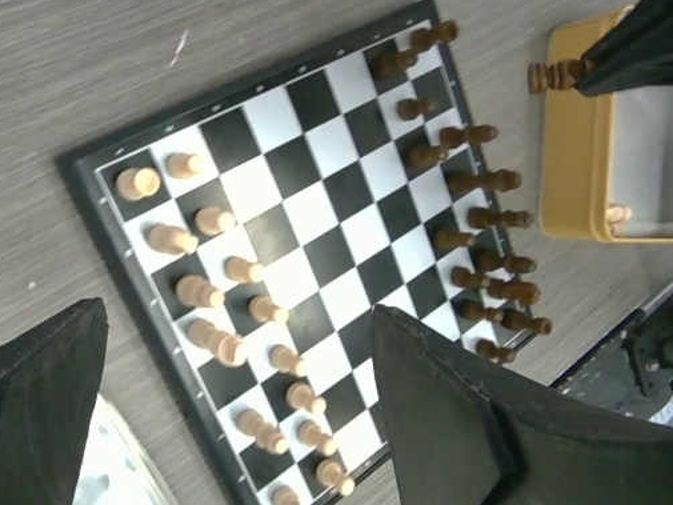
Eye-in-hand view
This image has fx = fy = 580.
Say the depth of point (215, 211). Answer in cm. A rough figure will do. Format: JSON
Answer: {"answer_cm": 32}
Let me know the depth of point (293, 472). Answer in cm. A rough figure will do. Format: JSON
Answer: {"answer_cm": 38}
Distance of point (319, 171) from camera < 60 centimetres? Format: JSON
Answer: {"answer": true}
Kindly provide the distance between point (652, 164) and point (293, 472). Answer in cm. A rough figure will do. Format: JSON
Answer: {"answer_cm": 46}
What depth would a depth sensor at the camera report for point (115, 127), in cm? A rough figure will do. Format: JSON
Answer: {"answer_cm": 31}
